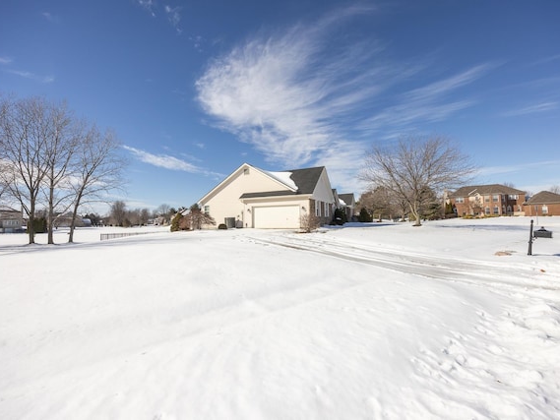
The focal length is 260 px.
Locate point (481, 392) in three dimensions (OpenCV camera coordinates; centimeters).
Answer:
(220, 199, 283)

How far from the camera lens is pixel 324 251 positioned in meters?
11.5

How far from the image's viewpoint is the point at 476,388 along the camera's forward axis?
2.91 meters

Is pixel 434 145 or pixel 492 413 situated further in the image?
pixel 434 145

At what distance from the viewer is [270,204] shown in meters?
25.1

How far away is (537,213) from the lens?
165ft

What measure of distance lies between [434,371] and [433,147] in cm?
2344

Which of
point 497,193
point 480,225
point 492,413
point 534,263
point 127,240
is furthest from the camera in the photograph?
point 497,193

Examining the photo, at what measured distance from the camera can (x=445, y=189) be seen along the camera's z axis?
2244 cm

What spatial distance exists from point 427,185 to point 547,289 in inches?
694

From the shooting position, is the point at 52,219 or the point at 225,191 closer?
the point at 52,219

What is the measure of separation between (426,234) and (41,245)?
2695cm

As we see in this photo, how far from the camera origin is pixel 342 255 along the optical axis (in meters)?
10.8

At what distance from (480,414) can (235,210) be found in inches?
1007

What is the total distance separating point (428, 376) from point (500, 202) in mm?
70419

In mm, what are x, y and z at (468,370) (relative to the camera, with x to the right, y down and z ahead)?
(2373, 2013, 3263)

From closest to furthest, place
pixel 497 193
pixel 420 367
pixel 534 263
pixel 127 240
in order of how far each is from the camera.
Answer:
pixel 420 367 < pixel 534 263 < pixel 127 240 < pixel 497 193

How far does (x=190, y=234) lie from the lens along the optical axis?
20444mm

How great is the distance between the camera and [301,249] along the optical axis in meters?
11.7

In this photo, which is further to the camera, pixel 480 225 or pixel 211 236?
pixel 480 225

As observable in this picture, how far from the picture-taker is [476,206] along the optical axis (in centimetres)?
5699

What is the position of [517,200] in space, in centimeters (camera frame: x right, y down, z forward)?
(5313, -219, 5796)

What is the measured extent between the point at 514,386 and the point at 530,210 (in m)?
69.9
